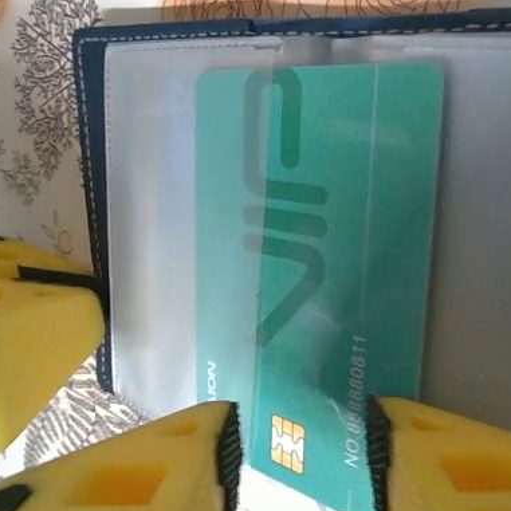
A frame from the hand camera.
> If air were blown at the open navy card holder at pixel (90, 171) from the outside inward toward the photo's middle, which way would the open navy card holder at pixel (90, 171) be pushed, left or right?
right
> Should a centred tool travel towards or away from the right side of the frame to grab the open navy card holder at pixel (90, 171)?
away from
